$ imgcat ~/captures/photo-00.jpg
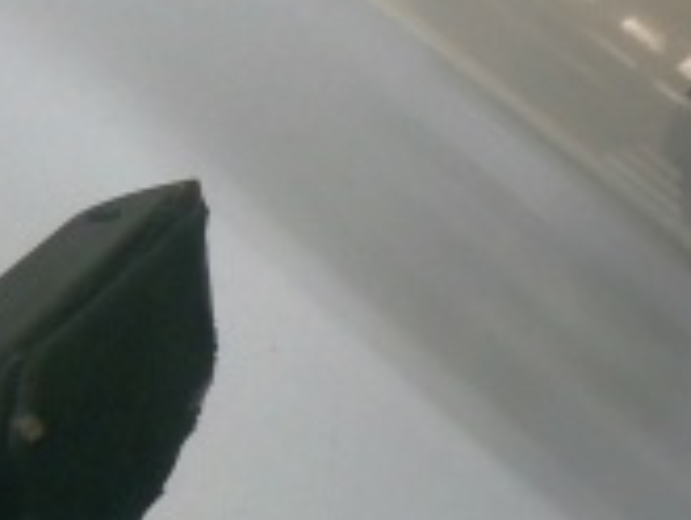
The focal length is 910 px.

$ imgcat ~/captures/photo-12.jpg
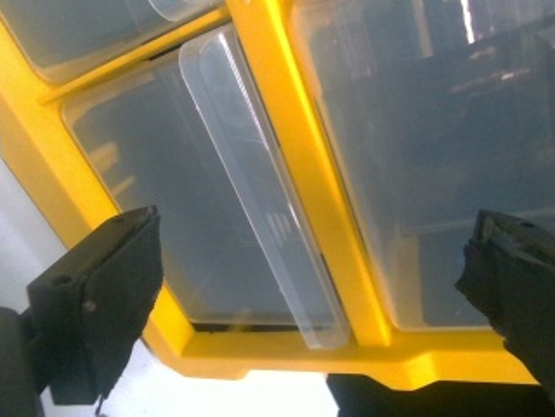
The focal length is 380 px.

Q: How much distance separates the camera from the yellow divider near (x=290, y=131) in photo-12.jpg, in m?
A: about 0.105 metres
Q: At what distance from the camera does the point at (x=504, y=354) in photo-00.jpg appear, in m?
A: about 0.211 metres
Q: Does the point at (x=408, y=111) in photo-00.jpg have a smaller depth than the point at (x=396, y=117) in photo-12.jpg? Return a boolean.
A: false
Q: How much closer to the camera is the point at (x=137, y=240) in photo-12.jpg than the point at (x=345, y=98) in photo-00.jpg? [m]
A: 0.149 metres
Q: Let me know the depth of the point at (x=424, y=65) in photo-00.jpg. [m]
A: about 0.227 metres
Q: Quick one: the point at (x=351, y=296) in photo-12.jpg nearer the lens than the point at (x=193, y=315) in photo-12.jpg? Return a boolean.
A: true
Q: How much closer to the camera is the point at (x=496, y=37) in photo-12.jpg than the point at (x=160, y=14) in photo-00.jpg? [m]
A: 0.151 metres
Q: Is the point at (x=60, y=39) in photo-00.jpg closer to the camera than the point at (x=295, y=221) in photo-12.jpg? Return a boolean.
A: false
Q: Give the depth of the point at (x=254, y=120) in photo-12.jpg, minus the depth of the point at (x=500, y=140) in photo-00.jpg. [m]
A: -0.115 metres
